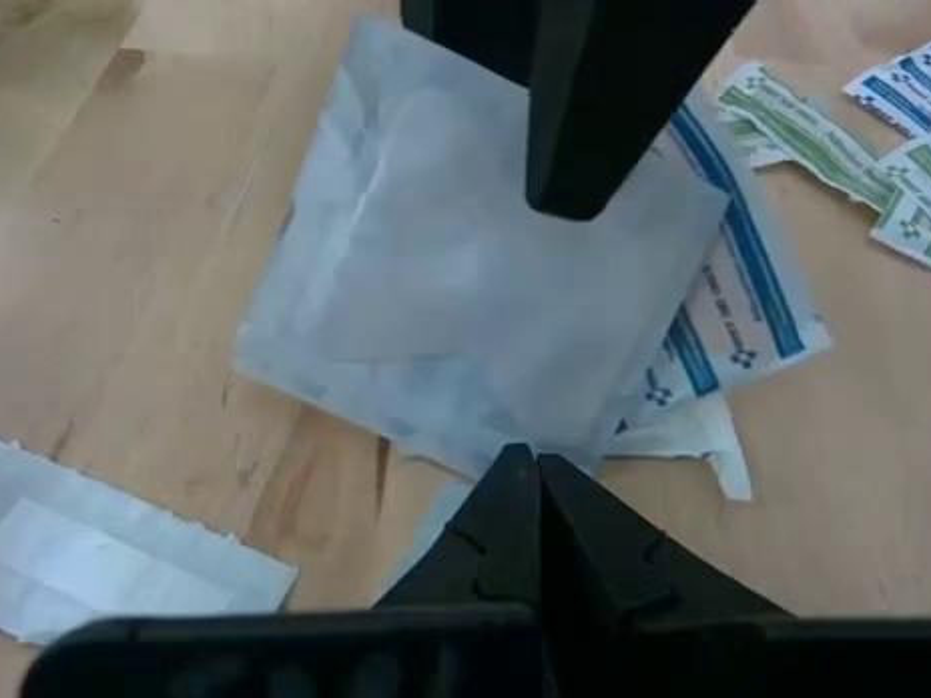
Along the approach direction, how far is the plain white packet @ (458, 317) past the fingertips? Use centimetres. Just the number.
1.1
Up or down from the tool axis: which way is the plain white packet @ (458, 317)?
up
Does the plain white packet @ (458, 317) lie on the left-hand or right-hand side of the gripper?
left
